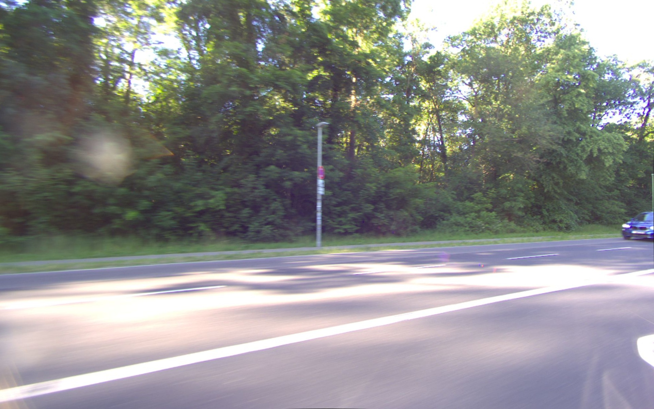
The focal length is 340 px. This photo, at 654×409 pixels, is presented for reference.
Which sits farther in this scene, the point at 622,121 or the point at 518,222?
the point at 622,121

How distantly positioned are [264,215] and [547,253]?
1147 cm

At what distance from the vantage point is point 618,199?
3682cm

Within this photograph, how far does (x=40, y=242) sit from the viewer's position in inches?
464

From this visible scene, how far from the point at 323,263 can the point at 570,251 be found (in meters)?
9.36

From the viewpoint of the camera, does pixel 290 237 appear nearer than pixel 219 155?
Yes

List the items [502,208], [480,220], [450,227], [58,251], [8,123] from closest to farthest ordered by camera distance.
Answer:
[58,251] → [8,123] → [450,227] → [480,220] → [502,208]

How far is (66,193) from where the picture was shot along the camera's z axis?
13.5 meters

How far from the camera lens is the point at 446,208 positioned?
23.8m

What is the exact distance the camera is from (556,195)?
95.7 feet

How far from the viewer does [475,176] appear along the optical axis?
28835mm

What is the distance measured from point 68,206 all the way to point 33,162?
2268mm

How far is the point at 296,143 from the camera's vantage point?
15.3 metres

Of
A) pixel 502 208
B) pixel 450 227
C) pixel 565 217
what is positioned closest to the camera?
pixel 450 227

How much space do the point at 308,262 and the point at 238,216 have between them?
911 cm

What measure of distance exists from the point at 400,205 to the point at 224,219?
10.4m

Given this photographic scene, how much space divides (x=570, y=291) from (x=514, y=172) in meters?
22.5

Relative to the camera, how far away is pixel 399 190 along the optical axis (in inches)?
736

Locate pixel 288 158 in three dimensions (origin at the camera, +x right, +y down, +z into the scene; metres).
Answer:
(-2.12, -2.43, 17.50)

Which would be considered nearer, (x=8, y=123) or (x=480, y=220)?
(x=8, y=123)

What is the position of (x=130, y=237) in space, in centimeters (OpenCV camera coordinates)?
(-782, 116, 1322)

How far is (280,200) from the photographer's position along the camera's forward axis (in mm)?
16291

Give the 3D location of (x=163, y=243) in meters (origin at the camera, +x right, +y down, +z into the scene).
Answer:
(-6.71, 1.42, 13.58)
